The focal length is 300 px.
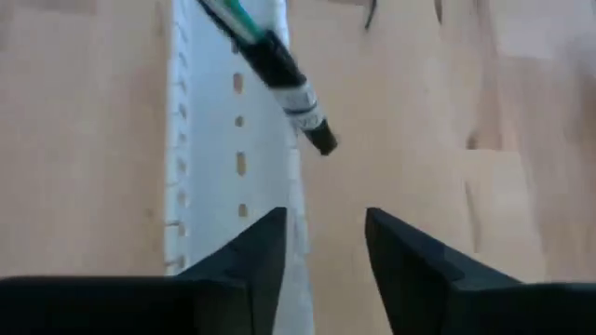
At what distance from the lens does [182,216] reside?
155mm

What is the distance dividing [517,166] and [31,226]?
10.71 inches

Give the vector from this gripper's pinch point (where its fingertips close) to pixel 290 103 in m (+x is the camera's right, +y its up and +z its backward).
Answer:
(-0.014, 0.044, -0.004)

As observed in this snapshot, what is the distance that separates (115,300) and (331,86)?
0.549 ft

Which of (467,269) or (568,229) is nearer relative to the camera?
(467,269)

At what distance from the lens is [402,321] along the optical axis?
0.252ft

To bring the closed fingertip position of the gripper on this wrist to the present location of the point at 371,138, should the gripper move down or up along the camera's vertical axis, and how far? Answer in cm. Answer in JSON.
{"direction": "up", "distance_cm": 3.8}

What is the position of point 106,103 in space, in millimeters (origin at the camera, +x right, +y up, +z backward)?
(-106, 36, -163)

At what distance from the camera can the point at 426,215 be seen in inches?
6.79

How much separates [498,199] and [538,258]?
0.133 ft

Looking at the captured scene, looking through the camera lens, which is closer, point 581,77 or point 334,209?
point 334,209

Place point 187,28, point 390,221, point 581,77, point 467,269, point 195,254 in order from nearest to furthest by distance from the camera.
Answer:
point 467,269 → point 390,221 → point 195,254 → point 187,28 → point 581,77

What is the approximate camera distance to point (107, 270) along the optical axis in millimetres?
146

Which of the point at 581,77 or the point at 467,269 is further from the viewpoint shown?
the point at 581,77

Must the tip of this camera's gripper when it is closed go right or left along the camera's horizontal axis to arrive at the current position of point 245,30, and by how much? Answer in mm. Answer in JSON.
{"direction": "left", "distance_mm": 26}

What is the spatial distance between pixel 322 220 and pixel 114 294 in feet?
0.446

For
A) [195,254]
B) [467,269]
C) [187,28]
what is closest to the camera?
[467,269]

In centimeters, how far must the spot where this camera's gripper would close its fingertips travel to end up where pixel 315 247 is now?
5.6

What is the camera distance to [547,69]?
0.681 feet

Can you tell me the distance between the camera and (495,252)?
0.173 m

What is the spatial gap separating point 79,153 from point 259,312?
14.5 cm

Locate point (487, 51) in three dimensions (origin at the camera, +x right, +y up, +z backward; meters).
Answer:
(0.128, 0.081, -0.204)

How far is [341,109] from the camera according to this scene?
7.07 inches

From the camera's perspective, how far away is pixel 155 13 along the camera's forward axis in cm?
17.8

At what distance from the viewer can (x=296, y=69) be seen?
0.105 m

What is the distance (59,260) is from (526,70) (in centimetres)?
30.0

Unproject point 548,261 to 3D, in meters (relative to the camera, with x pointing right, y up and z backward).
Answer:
(0.146, -0.054, -0.176)
